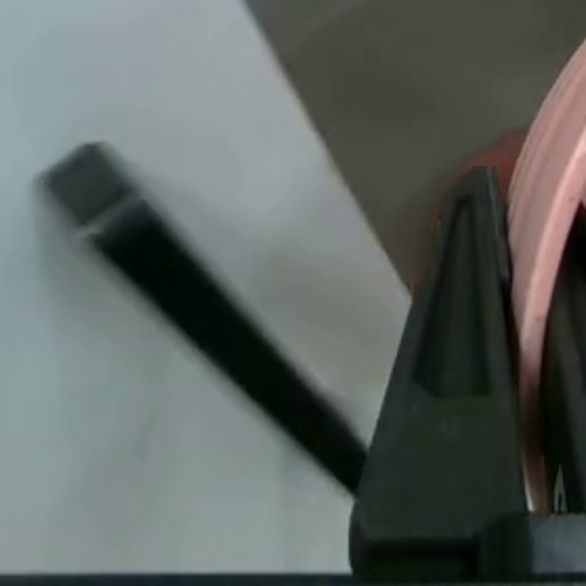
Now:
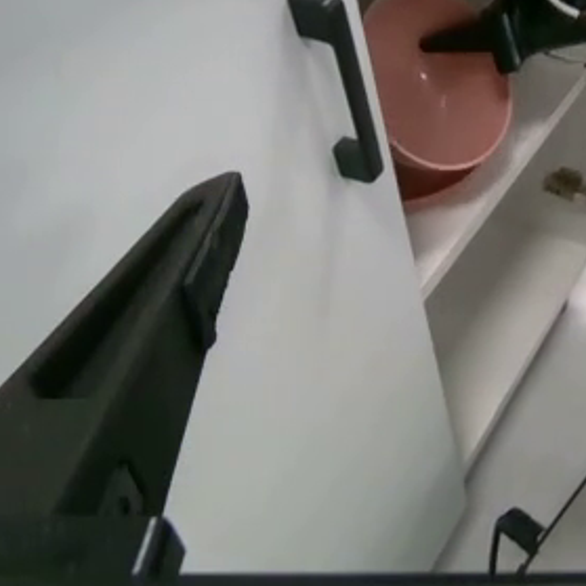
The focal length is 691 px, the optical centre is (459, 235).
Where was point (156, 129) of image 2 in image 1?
out of view
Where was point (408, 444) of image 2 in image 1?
out of view
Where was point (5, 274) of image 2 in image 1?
out of view
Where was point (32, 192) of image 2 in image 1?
out of view
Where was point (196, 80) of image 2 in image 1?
out of view
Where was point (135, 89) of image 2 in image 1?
out of view
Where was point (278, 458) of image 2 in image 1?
out of view
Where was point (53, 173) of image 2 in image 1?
out of view
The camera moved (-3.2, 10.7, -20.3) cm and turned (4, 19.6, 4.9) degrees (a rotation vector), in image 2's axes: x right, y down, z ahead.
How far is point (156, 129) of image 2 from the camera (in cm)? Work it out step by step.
In image 1: out of view, so can't triangulate
Estimated depth ≈ 23.4 cm
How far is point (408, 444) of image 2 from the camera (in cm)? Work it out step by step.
In image 1: out of view, so can't triangulate
Estimated depth ≈ 50.3 cm
